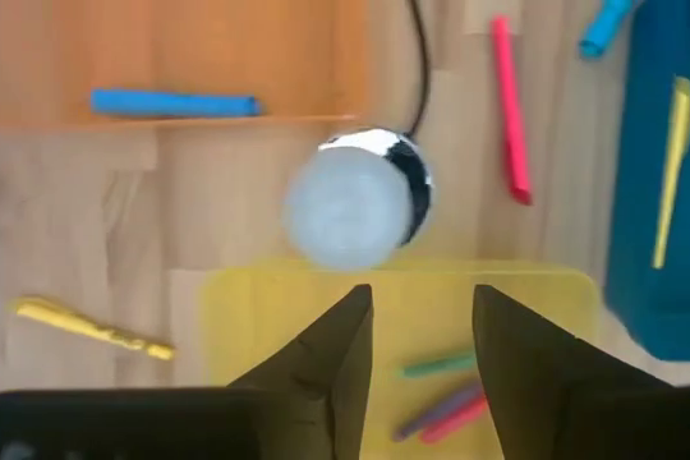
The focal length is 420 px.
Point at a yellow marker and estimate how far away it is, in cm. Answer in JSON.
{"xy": [33, 307], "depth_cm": 33.4}
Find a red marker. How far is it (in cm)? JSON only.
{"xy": [507, 78], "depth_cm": 30.1}
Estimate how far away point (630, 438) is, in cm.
4.9
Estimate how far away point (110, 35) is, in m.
0.31
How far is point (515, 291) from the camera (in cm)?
32.8
